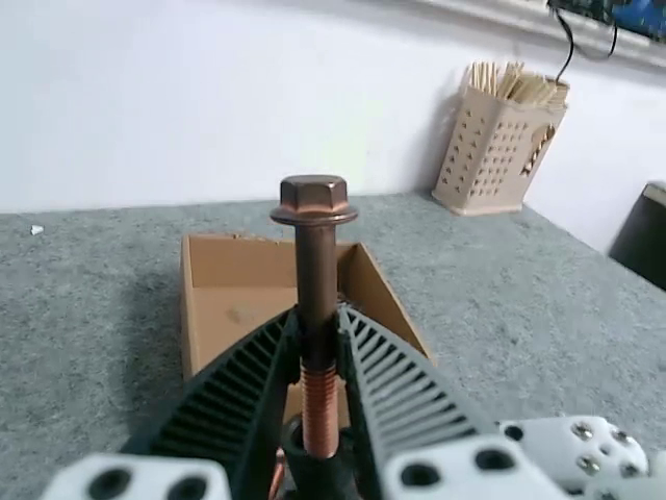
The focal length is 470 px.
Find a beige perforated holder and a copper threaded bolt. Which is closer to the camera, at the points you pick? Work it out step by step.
Beige perforated holder: pixel (501, 141), depth ≈ 62.3 cm
Copper threaded bolt: pixel (313, 200), depth ≈ 10.6 cm
Compare the depths: 10.6 < 62.3
Answer: copper threaded bolt
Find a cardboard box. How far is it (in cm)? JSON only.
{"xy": [239, 280], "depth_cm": 40.1}
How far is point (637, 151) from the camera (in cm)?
95.8
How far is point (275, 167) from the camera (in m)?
0.543
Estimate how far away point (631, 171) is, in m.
0.993
